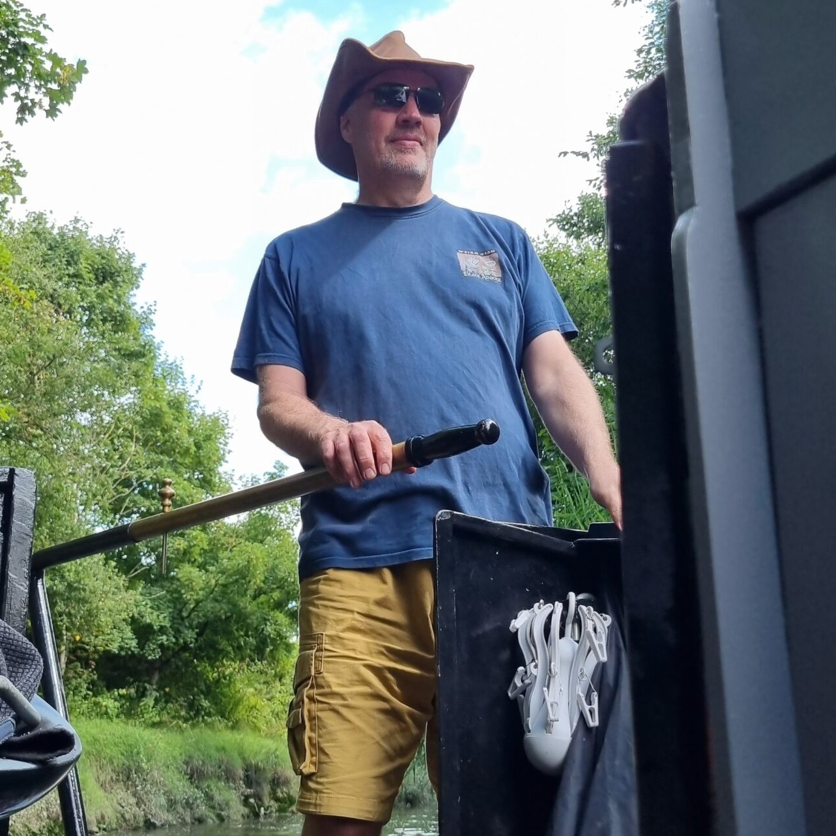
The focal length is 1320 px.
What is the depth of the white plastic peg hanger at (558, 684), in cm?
187.2
